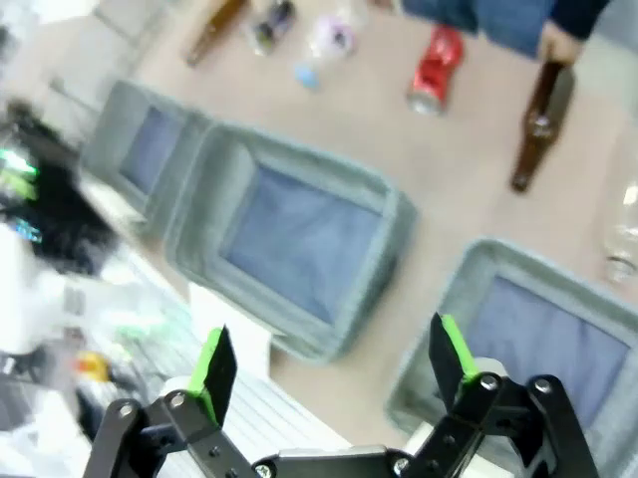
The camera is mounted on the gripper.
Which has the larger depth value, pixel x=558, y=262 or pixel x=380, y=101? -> Pixel x=380, y=101
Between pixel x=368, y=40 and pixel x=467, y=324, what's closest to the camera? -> Pixel x=467, y=324
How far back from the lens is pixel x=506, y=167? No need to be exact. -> 16 inches
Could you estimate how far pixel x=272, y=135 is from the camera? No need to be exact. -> 18 inches
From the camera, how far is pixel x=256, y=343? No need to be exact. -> 17 inches
